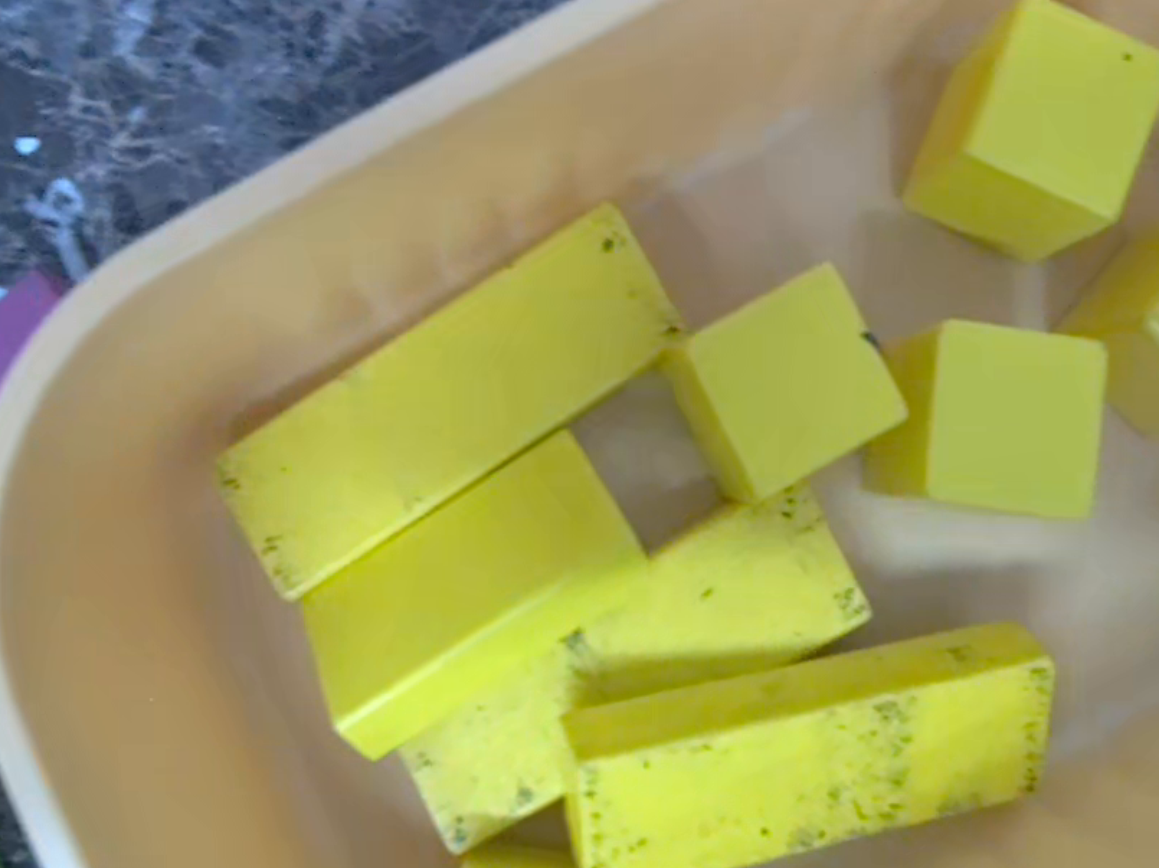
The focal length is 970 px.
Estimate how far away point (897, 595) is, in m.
0.200
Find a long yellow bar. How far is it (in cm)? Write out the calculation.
Pixel: (510, 362)
Edge pixels: (247, 533), (651, 268)
Apparent size = sqrt((651 - 247)**2 + (533 - 268)**2) = 483 px
Physical size ~ 9.0 cm
Distance from the camera = focal length * physical size / apparent size = 970 * 9.0 / 483 = 18.1 cm
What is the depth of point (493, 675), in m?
0.175
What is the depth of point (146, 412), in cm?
16.4
